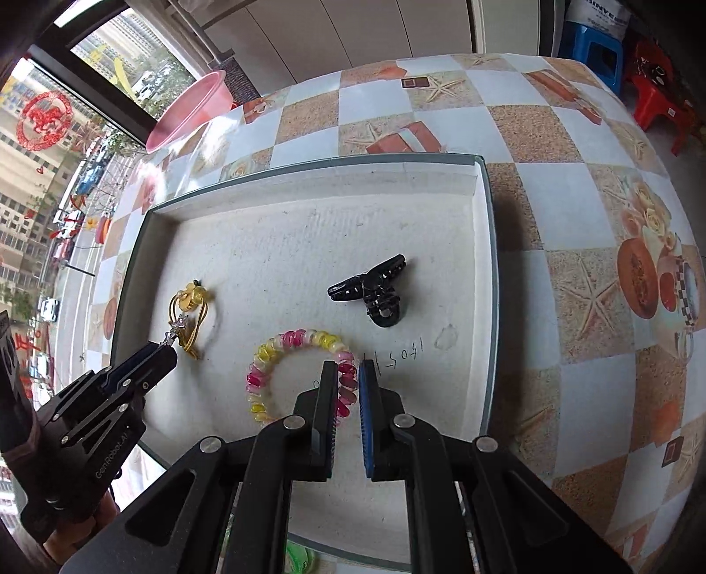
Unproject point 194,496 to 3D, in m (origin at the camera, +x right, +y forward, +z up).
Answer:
(-0.035, 0.043, -0.045)

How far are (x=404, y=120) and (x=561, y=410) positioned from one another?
8.93 inches

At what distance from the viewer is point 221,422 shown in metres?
0.162

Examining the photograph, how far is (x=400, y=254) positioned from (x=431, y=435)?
10.5 cm

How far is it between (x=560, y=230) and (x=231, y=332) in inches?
8.84

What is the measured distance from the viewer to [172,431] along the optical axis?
0.178 metres

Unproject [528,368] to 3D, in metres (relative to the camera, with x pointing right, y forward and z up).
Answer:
(0.096, 0.116, -0.035)

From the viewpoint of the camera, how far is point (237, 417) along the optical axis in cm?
15.8

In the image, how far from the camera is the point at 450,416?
12.1cm

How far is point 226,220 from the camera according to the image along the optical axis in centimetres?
20.6

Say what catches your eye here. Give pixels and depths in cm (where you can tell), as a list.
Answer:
- green bangle (300,561)
- tray floor (309,247): 17.0 cm

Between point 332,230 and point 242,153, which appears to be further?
point 242,153

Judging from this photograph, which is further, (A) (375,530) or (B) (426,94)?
(B) (426,94)

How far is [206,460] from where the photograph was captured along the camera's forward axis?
0.055 meters

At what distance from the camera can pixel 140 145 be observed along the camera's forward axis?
0.744 metres

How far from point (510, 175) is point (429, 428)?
0.535ft

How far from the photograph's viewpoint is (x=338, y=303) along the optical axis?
6.05 inches

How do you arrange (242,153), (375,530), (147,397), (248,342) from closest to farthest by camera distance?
(375,530) < (248,342) < (147,397) < (242,153)
